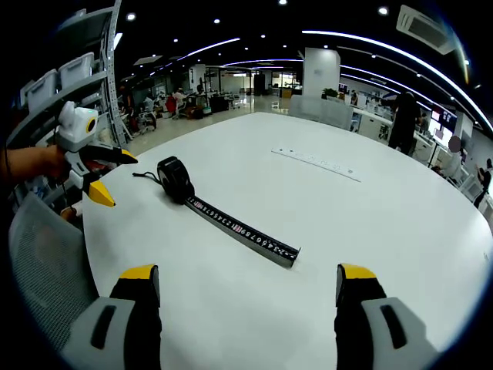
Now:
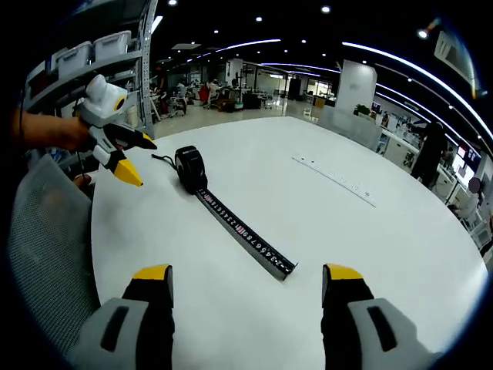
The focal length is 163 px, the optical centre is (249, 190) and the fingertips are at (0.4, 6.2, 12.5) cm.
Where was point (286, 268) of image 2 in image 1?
[291, 255]
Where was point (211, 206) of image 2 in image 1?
[203, 211]
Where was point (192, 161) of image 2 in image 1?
[176, 171]
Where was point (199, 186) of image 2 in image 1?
[186, 195]
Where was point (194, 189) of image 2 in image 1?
[183, 198]
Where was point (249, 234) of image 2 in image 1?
[247, 231]
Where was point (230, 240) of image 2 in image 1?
[228, 239]
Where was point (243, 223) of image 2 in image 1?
[239, 222]
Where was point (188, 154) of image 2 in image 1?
[170, 165]
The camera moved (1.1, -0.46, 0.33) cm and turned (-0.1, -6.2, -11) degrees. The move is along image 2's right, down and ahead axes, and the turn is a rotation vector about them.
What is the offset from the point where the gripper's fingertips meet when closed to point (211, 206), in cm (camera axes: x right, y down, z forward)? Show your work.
In image 1: (203, 211)
Lens distortion: small
With the camera's turn undone = (203, 211) rotated by (0.1, 6.2, 11) degrees = (218, 203)
Parallax in x = 218 − 211 = 7 px, too small to triangulate
Estimated depth ≈ 29.2 cm
Right of the camera ≈ -7.0 cm
Down from the camera ≈ 2.9 cm
Offset = (right, down, depth) − fingertips = (-7.0, 2.9, 29.2) − (0.4, 6.2, 12.5) = (-7.4, -3.3, 16.7) cm
Between the fingers? no
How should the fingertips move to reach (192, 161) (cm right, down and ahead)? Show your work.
In image 1: (176, 171)
Lens distortion: small
With the camera's turn undone = (176, 171) rotated by (0.1, 6.2, 11) degrees = (201, 160)
Parallax in x = 201 − 192 = 9 px, too small to triangulate
Estimated depth ≈ 29.9 cm
Right of the camera ≈ -11.0 cm
Down from the camera ≈ -5.6 cm
Offset = (right, down, depth) − fingertips = (-11.0, -5.6, 29.9) − (0.4, 6.2, 12.5) = (-11.4, -11.8, 17.4) cm
Between the fingers? no
